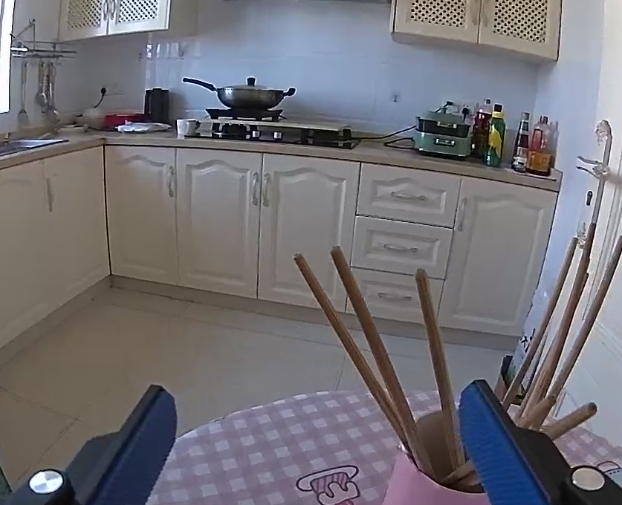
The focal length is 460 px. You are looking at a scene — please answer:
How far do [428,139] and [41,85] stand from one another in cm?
204.0

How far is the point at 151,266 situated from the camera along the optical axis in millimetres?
2146

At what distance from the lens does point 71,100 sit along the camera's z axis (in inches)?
92.21

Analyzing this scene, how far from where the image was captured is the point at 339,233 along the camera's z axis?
1.89 metres

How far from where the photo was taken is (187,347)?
5.820 feet

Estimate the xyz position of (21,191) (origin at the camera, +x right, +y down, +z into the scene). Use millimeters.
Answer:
(-1096, -241, 1484)

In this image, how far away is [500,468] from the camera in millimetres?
88

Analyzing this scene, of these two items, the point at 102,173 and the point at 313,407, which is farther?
the point at 102,173

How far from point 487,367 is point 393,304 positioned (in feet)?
1.59

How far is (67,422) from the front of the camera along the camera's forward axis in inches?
49.69

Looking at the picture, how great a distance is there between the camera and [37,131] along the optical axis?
210.4cm

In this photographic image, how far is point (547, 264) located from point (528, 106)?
33.53 inches

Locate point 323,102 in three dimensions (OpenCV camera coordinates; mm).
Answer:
(62, -760, 2245)

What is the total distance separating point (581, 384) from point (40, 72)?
2.70 meters

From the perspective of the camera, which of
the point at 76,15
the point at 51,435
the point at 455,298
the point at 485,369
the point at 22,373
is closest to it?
the point at 51,435

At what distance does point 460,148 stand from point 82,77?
2.18 meters

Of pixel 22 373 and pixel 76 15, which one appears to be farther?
pixel 76 15

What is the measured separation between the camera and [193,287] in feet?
7.00

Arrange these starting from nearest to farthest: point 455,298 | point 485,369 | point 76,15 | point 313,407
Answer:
point 313,407 < point 485,369 < point 455,298 < point 76,15

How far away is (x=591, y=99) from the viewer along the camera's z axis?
1.37 metres

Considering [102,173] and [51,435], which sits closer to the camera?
[51,435]

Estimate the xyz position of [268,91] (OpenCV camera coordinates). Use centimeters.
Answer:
(-19.4, -73.6, 200.6)

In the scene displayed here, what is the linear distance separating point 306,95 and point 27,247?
1.51 metres
